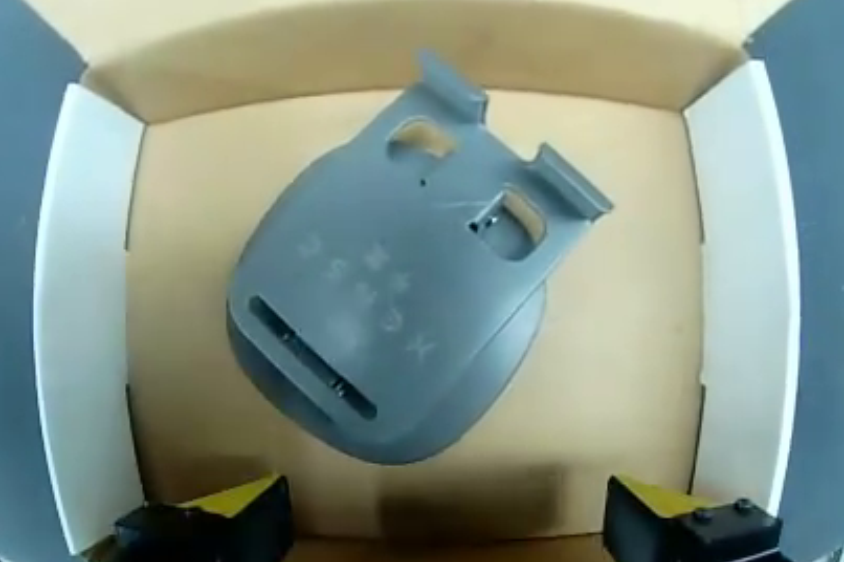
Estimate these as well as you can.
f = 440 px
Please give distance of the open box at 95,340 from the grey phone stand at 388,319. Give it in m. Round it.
0.10 m.

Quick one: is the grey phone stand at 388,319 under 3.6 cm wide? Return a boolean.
False

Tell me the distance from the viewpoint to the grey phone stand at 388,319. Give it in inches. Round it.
4 in.

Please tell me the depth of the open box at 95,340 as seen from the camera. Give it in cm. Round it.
11 cm.

